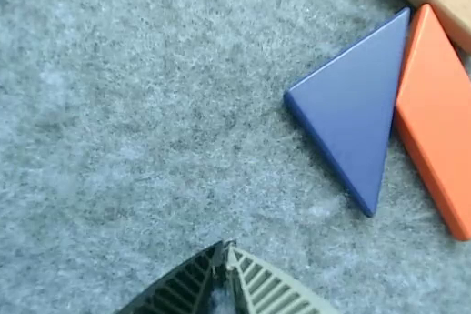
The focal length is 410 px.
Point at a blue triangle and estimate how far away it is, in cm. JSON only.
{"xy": [355, 125], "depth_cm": 12.4}
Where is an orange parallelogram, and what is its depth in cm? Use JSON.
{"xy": [445, 125], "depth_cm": 12.7}
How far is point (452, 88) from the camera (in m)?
0.127
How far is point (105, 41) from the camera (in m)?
0.130
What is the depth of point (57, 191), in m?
0.129
